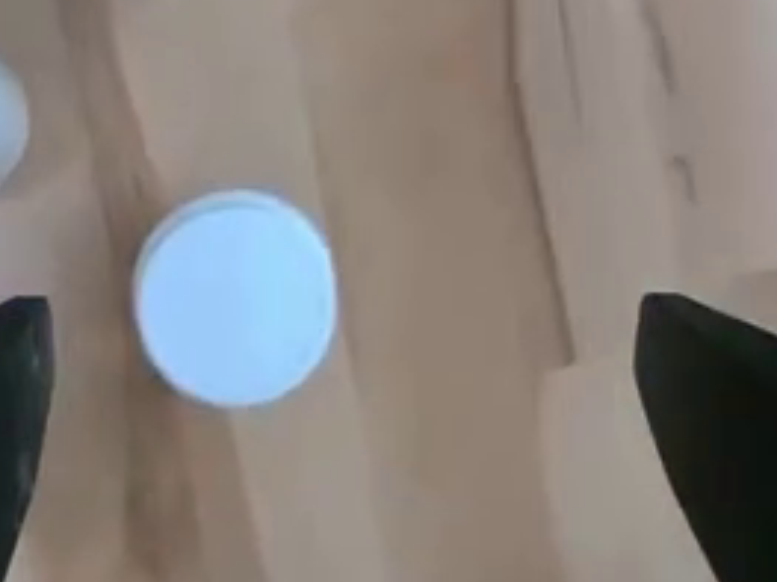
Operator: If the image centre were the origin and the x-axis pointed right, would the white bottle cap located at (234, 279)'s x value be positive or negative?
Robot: Negative.
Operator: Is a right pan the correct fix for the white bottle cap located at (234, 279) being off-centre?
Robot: No.
